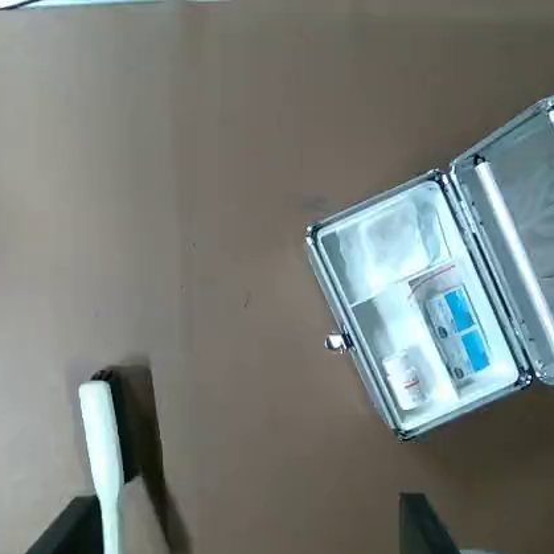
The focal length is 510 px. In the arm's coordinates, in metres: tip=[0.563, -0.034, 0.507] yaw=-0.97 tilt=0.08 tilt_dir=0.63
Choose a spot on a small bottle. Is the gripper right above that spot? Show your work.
Small bottle: at (403, 378)
Going straight down, the gripper lands at: (279, 349)
Error right in the picture ≈ 0.136 m
Error up in the picture ≈ -0.023 m
Picture right, in the arm's axes = (cos(yaw), sin(yaw)) = (cos(-0.97), sin(-0.97)) = (0.565, -0.825)
Picture up, in the arm's axes = (-sin(yaw), cos(yaw)) = (0.825, 0.565)
Move = error right × picture right + error up × picture up = 0.136 × (0.565, -0.825) + (-0.023) × (0.825, 0.565) = (0.058, -0.125) m
Target = tip + move = (0.563, -0.034) + (0.058, -0.125) = (0.621, -0.159) m
Length of the move = √(0.058² + (-0.125)²) = 0.138 m
Lined up (within 0.02 m)? 0.138 ≥ 0.02, so no
